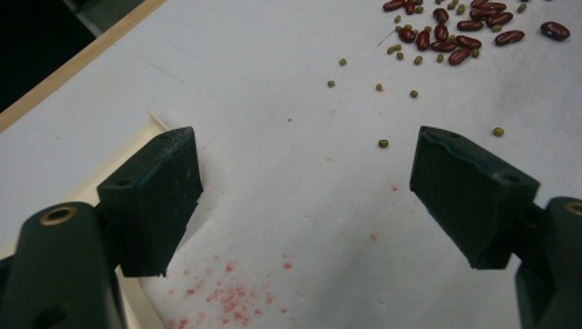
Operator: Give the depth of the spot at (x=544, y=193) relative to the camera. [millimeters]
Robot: 137 millimeters
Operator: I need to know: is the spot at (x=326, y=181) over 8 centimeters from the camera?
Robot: Yes
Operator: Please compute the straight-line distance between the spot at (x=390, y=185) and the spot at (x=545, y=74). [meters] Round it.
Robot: 0.11 meters
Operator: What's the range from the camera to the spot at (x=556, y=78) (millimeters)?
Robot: 165 millimeters
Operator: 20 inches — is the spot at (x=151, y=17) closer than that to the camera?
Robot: Yes
